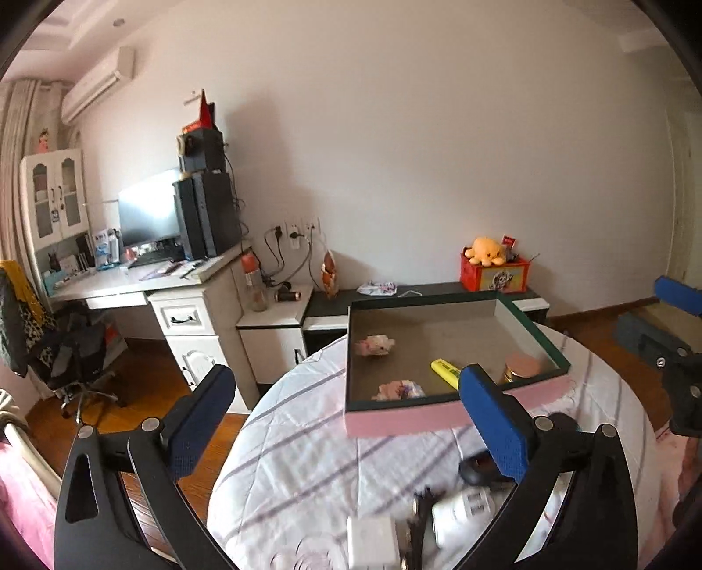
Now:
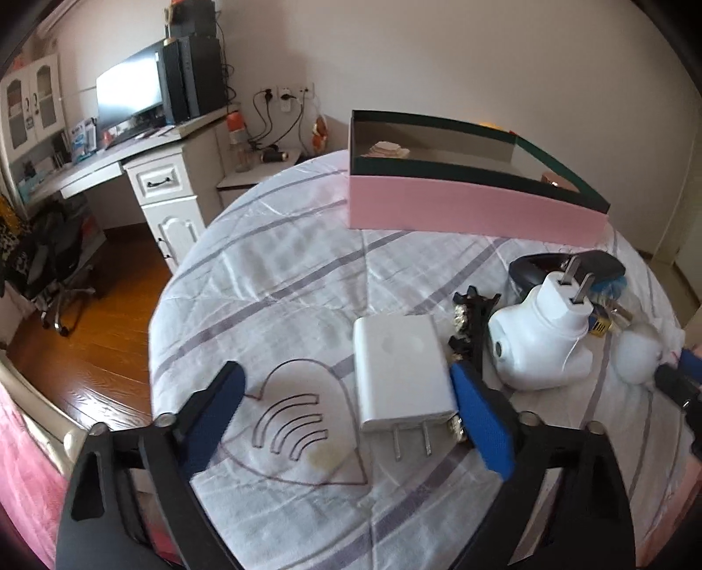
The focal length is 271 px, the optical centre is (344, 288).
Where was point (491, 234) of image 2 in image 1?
[458, 425]
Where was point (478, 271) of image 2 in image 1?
[437, 467]
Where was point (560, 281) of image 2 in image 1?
[469, 495]
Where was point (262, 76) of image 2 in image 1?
[271, 209]
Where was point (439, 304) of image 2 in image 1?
[404, 497]
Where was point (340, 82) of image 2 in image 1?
[343, 217]
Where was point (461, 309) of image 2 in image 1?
[415, 504]
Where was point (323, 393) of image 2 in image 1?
[330, 551]
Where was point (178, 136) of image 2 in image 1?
[198, 281]
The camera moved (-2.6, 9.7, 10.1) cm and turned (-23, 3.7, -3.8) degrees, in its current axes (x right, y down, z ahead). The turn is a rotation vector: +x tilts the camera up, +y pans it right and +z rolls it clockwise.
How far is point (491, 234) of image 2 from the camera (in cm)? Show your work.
Match in image 1: (458, 425)
Lens distortion: too large to triangulate
Estimated depth: about 20.8 cm
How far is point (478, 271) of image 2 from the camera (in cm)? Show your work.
Match in image 1: (437, 467)
Lens distortion: too large to triangulate
Estimated depth: about 17.5 cm
